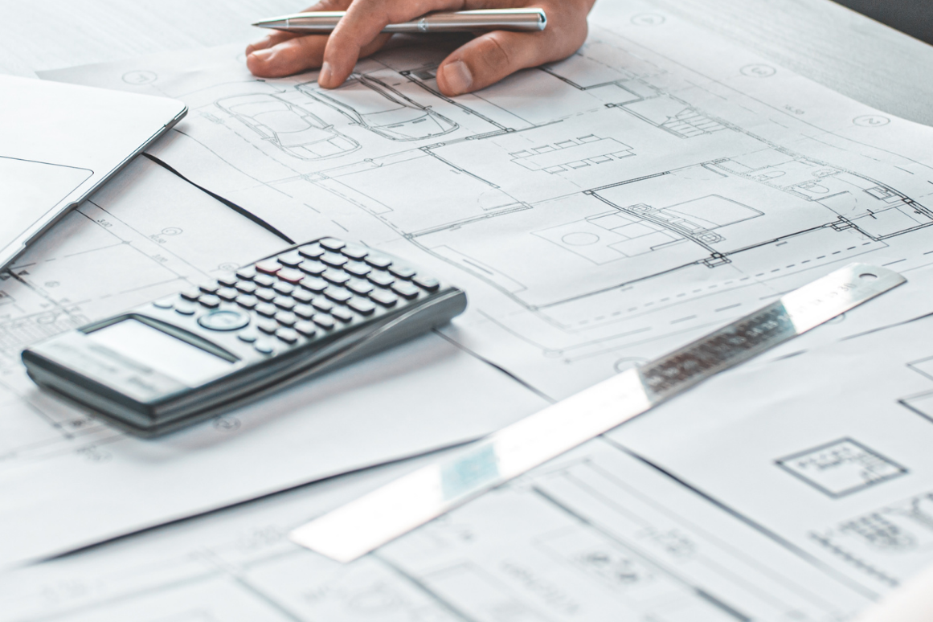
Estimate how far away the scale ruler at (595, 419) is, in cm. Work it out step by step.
Edges: (315, 551), (882, 267)
Physical size: about 24.2 cm
Size in pixels = sqrt((882 - 315)^2 + (551 - 267)^2) = 634 px
Focal length: about 3010 px
Depth = focal length * physical size / size in pixels = 3010 * 24.2 / 634 = 114.9 cm
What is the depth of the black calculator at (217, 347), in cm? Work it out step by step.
Edges: (23, 358), (464, 295)
Physical size: about 17.4 cm
Size in pixels = sqrt((464 - 23)^2 + (358 - 295)^2) = 445 px
Depth = focal length * physical size / size in pixels = 3010 * 17.4 / 445 = 117.7 cm
